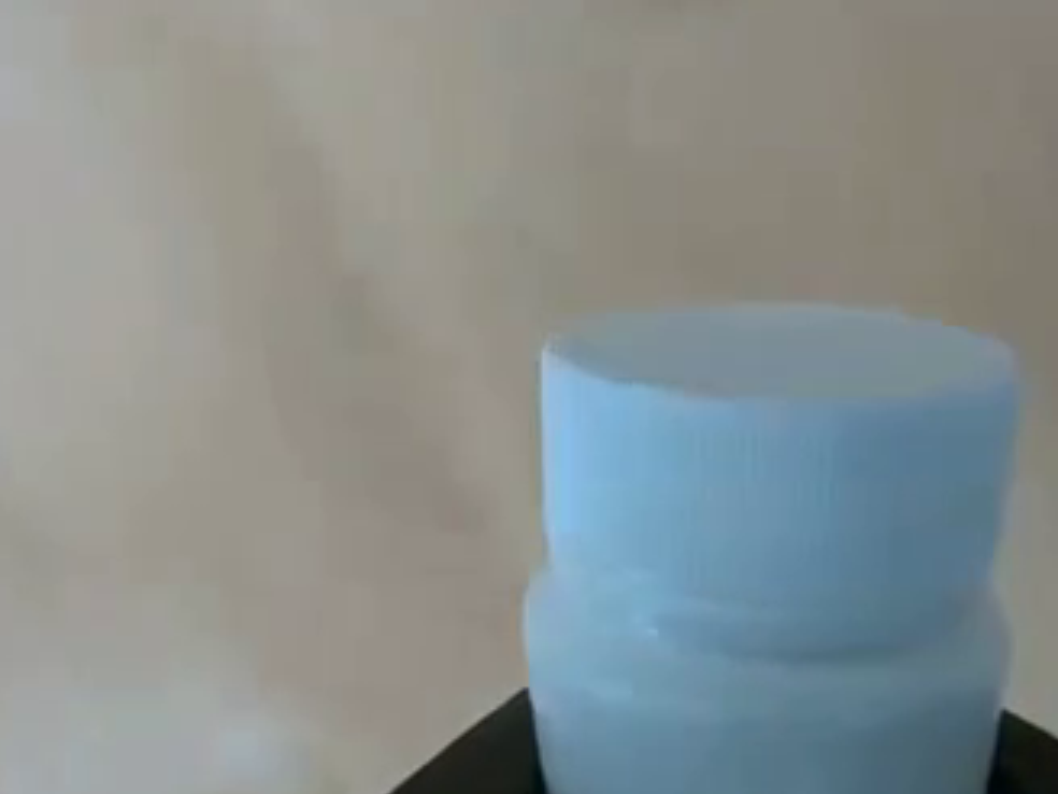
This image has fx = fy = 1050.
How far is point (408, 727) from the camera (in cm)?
20.2
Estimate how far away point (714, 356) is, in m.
0.078
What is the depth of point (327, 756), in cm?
21.3
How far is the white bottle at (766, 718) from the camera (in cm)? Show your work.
Real span ≈ 3.4 cm
Endpoints: (537, 711), (994, 725)
Span in pixels = √((994 − 537)² + (725 − 711)²) = 457 px
Depth = focal length × real span ÷ span in pixels = 1050 × 3.4 ÷ 457 = 7.8 cm
